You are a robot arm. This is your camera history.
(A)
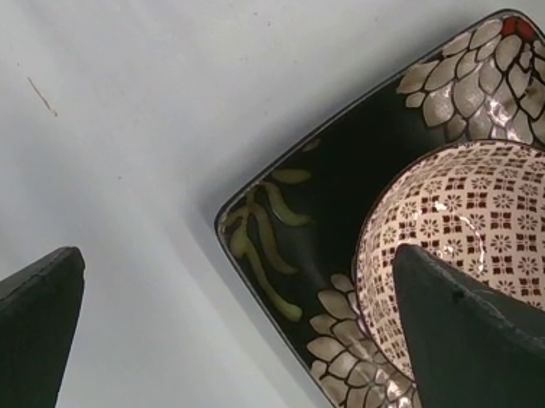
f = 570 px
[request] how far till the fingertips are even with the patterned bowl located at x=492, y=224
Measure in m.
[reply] 0.087 m.
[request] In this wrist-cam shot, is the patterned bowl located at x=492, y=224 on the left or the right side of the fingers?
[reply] Right.
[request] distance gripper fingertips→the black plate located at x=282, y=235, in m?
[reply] 0.150 m.
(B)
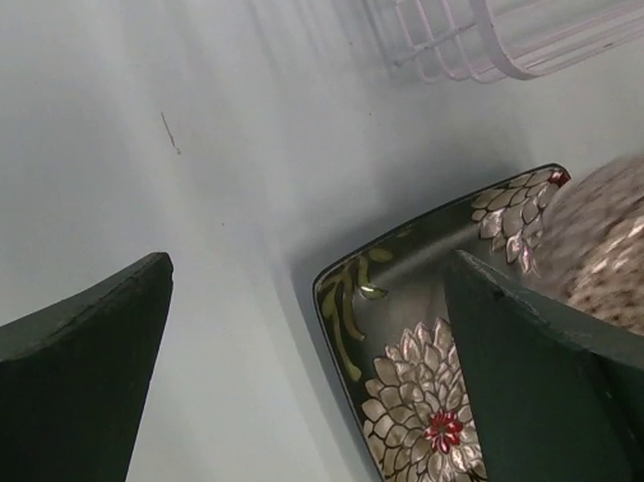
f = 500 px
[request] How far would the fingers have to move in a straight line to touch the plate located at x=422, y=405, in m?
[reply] 0.216 m.
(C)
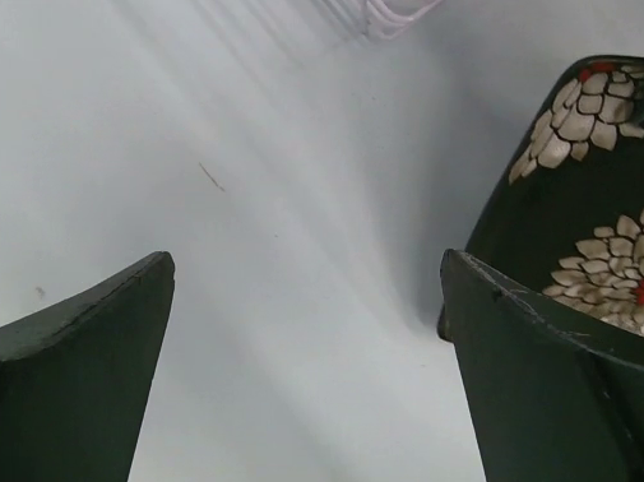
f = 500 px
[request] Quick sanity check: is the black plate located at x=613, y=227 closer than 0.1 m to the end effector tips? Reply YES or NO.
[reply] NO.
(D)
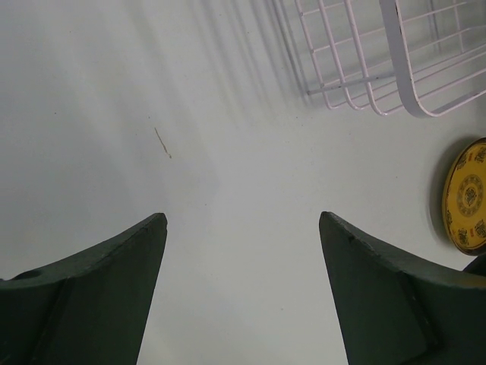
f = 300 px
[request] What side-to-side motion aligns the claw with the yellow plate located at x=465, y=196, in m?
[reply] 0.284 m right.
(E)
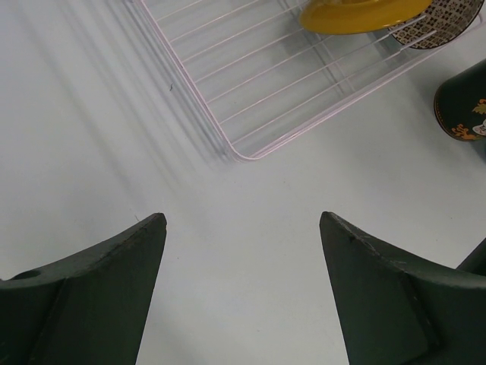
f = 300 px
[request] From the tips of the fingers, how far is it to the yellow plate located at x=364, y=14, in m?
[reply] 0.276 m.
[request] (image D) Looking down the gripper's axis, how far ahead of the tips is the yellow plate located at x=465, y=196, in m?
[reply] 0.143 m.
